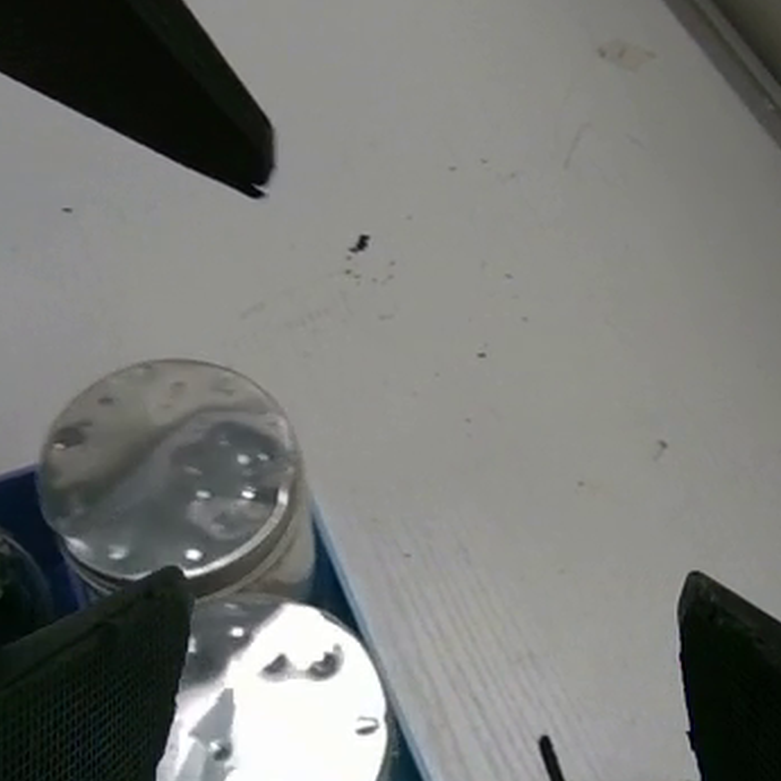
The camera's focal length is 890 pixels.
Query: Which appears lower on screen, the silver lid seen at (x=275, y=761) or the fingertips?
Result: the silver lid seen at (x=275, y=761)
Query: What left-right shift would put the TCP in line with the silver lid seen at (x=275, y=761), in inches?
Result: 1.3in left
